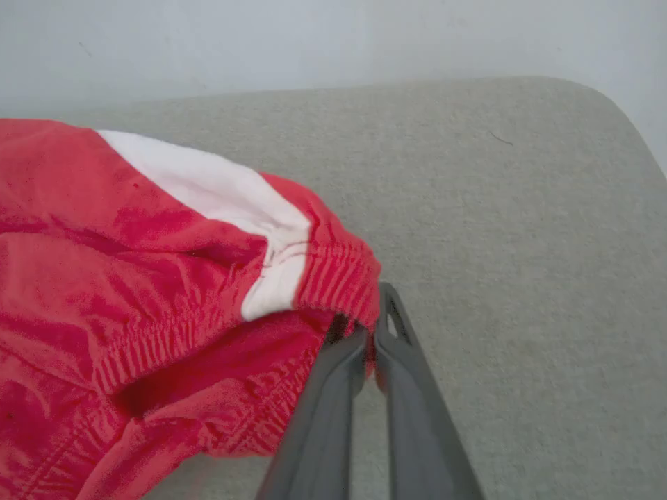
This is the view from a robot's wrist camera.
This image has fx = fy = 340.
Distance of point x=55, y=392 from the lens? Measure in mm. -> 177
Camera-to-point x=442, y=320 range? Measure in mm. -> 195
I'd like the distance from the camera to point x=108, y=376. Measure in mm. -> 163
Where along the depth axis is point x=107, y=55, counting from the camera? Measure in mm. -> 422
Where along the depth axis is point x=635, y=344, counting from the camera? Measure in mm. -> 178
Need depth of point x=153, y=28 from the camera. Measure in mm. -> 389
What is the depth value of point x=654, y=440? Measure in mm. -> 152
